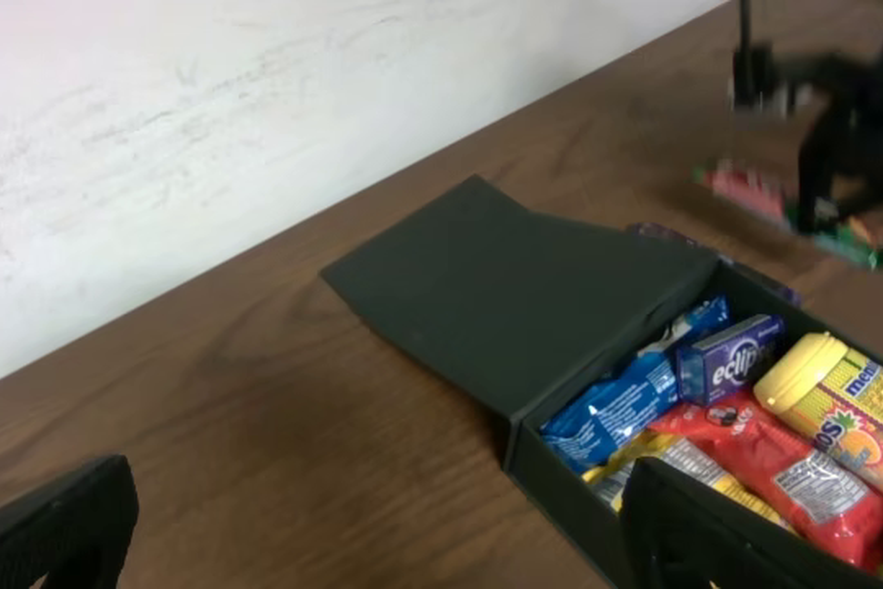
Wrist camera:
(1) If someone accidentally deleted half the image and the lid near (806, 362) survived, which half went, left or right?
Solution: Left.
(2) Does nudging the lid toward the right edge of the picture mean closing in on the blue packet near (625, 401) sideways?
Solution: No.
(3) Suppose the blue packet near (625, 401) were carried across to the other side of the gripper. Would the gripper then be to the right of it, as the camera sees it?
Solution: Yes.
